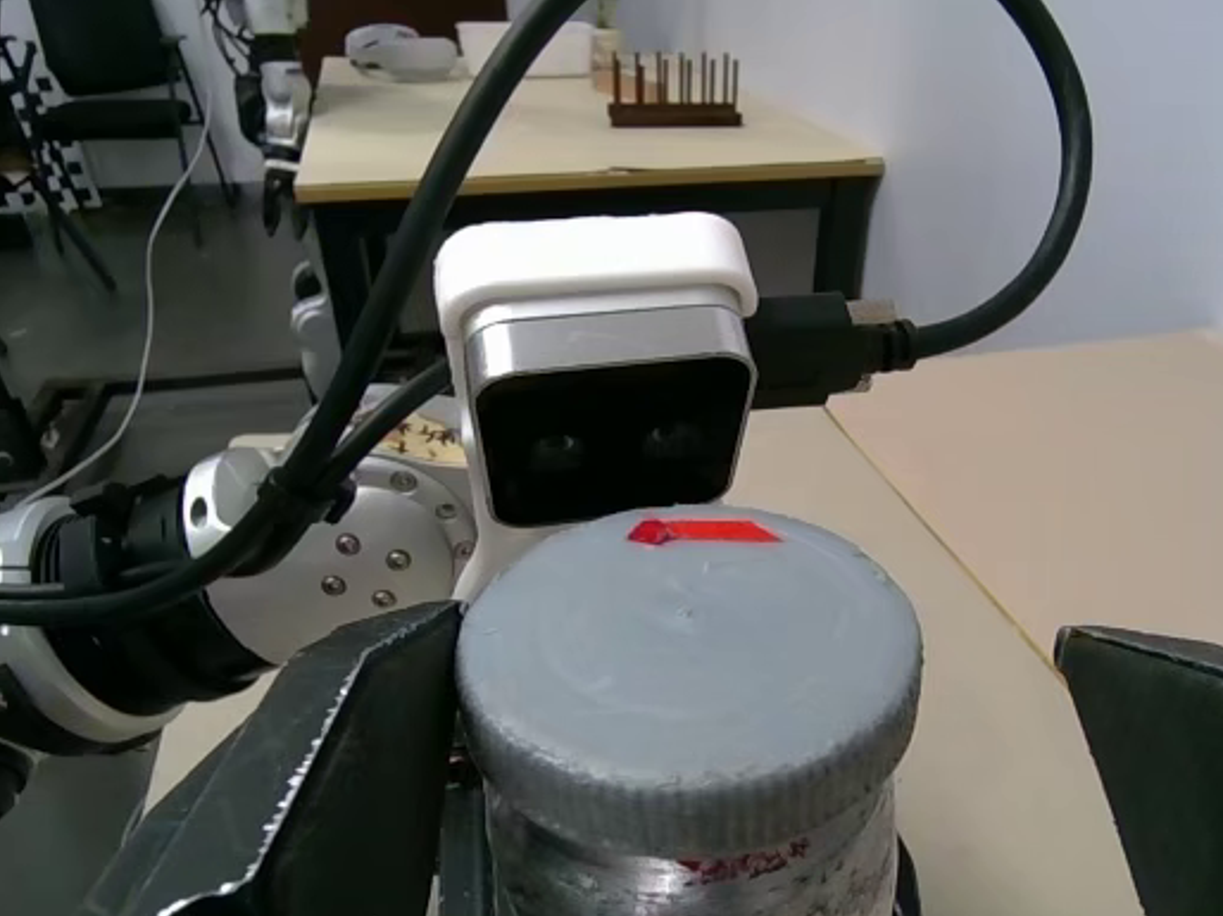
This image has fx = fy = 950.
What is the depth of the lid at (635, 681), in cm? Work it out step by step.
True size ≈ 4.3 cm
Opposite edges: (460, 681), (919, 681)
Apparent size = 919 − 460 = 459 px
Depth = focal length × true size / apparent size = 950 × 4.3 / 459 = 8.9 cm
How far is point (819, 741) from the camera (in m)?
0.080
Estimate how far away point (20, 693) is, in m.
0.234
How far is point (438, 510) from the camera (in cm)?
23.0
